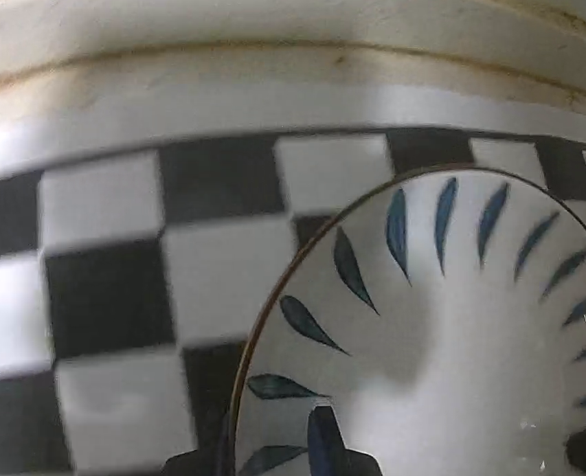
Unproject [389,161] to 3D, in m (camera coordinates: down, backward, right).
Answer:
(-0.034, -0.180, 0.042)

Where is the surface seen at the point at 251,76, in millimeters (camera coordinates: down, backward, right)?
(-71, -173, -17)

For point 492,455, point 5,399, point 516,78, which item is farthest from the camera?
point 516,78

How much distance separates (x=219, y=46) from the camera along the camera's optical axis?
169mm

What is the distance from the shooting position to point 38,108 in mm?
150

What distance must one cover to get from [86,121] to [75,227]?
4.5 cm

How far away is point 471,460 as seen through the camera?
0.145 meters

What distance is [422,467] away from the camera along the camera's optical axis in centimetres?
14.0

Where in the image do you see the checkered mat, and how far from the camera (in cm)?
(3, 323), 12.8 cm

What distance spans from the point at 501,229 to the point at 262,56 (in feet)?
0.399

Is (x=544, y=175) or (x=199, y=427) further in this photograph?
(x=544, y=175)

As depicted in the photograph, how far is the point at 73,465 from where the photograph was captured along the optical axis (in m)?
0.121

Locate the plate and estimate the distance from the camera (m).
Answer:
(437,391), 0.149 m

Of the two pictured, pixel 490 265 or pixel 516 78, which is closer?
pixel 490 265

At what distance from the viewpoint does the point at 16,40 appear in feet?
0.422

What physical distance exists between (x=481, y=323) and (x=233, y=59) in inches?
5.95

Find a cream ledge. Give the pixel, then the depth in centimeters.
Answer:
(195, 27), 15.3 centimeters

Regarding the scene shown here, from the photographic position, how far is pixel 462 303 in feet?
0.509

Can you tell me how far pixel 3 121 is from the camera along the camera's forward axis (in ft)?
0.475

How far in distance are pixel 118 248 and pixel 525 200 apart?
0.154 m
